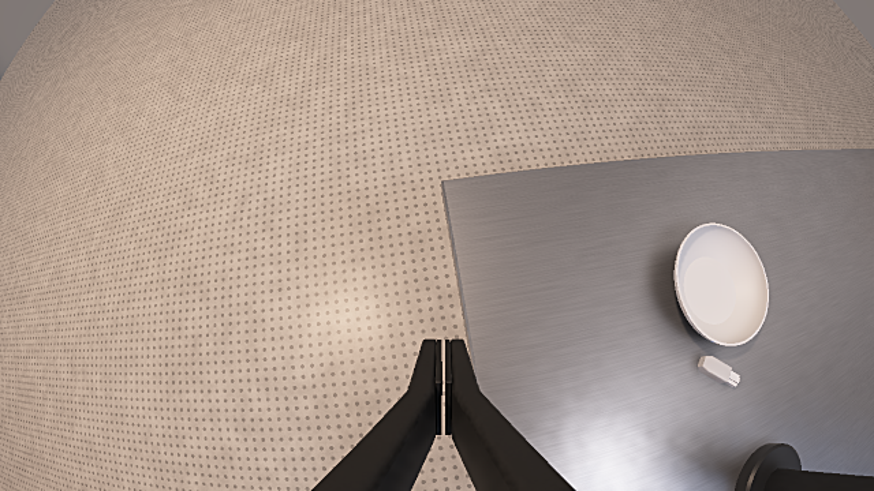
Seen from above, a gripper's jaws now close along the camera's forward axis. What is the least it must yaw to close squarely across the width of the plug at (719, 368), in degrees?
31°.
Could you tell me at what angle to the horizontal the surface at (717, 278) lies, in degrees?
0°.
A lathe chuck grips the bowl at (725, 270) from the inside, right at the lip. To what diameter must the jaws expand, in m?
0.116 m.
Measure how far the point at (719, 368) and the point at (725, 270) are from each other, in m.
0.104 m.
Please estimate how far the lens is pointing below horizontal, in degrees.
68°.
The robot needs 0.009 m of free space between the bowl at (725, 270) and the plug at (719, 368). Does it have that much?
Yes.
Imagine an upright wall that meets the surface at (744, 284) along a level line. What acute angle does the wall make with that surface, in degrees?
51°.
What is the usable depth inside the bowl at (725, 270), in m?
0.027 m.
